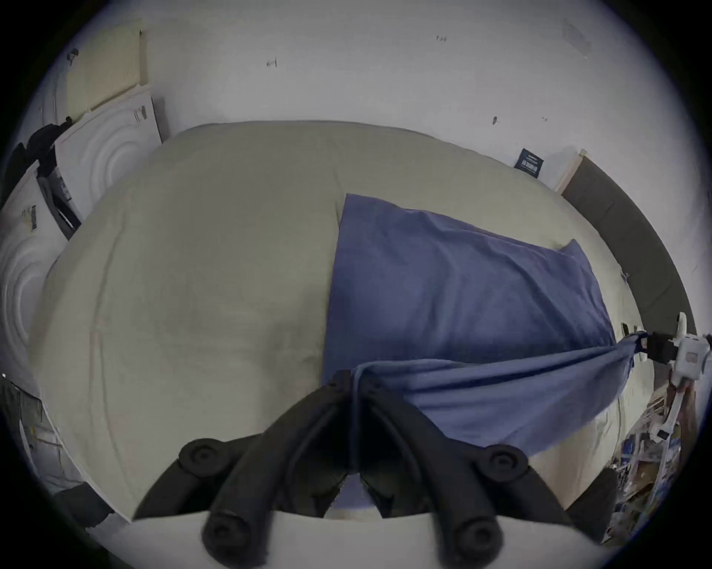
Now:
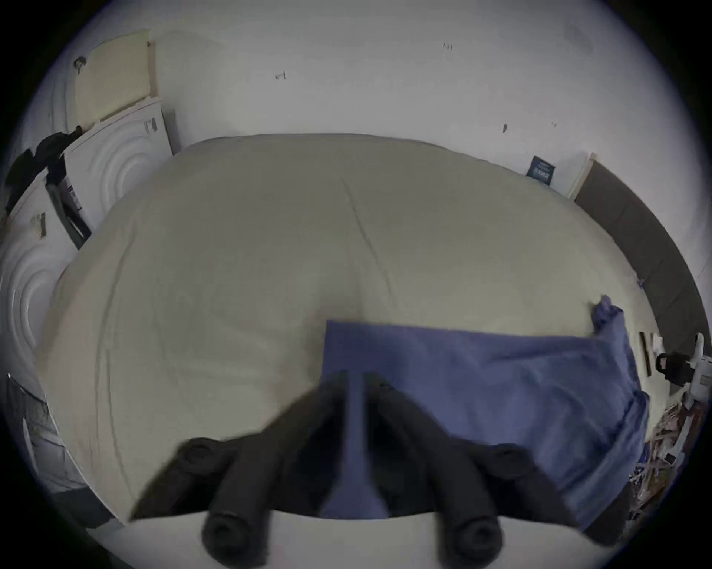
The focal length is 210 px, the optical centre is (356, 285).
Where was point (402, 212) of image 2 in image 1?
[390, 198]
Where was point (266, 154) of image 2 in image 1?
[255, 141]
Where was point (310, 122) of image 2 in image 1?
[300, 110]
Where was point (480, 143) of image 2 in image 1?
[469, 134]
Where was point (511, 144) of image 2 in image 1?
[500, 136]
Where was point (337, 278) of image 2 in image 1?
[327, 259]
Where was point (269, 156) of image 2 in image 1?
[258, 143]
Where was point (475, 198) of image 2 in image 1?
[462, 187]
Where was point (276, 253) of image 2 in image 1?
[267, 236]
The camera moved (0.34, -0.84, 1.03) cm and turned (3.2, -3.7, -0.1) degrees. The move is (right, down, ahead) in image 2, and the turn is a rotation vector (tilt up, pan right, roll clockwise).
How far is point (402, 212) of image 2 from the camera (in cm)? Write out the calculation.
In image 1: (390, 198)
Lens distortion: small
With the camera's turn undone = (390, 198) rotated by (-3.2, 3.7, 0.1) degrees = (403, 211)
Disparity in x = 403 - 402 = 1 px, too small to triangulate
Depth by eye ~ 32.4 cm
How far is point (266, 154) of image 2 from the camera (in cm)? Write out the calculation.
In image 1: (255, 141)
Lens distortion: too large to triangulate
Depth by eye ~ 49.0 cm
